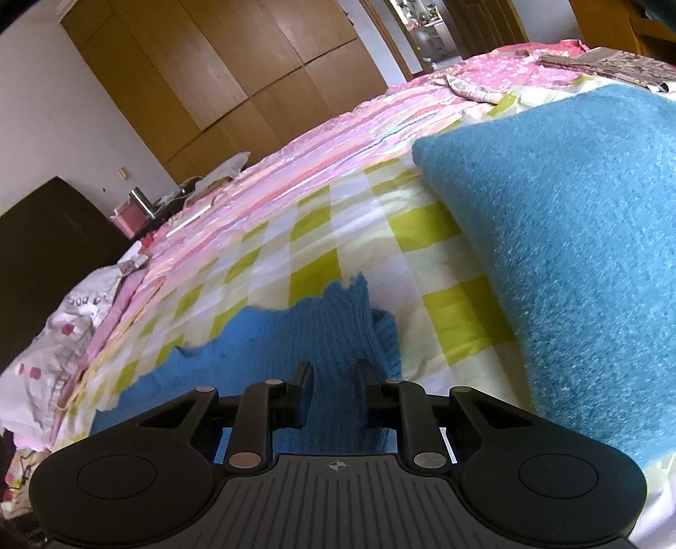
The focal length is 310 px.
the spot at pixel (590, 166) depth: 10.1 cm
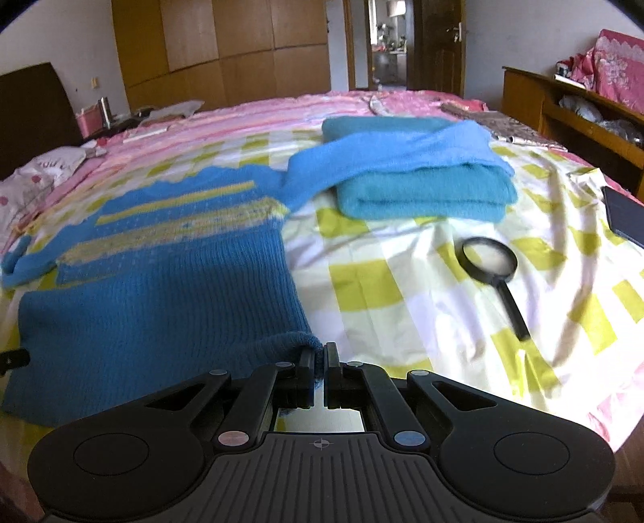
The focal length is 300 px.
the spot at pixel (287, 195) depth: 34.1 cm
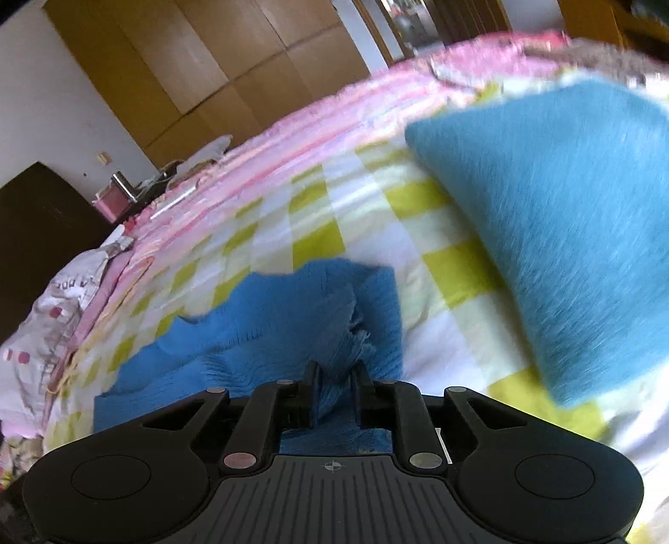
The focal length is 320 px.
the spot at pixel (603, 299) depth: 9.5 cm
